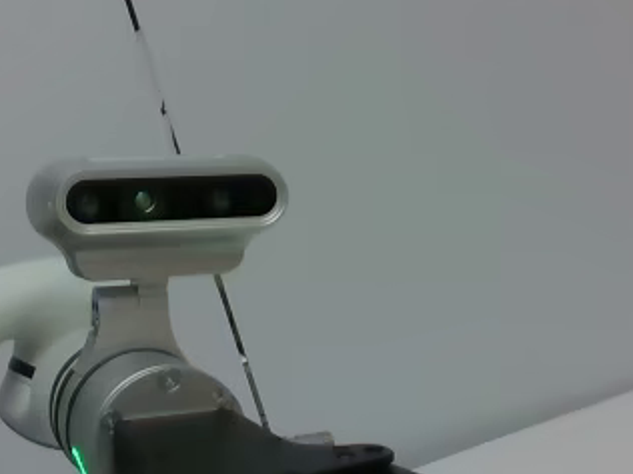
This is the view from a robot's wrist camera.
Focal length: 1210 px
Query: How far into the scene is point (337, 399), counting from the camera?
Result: The camera is 34.9 inches from point (337, 399).
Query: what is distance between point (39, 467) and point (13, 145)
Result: Approximately 8.8 inches.
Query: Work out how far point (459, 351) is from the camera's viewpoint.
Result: 35.4 inches from the camera.
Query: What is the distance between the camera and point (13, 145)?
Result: Around 32.5 inches.
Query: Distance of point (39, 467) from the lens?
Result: I'd estimate 32.6 inches.
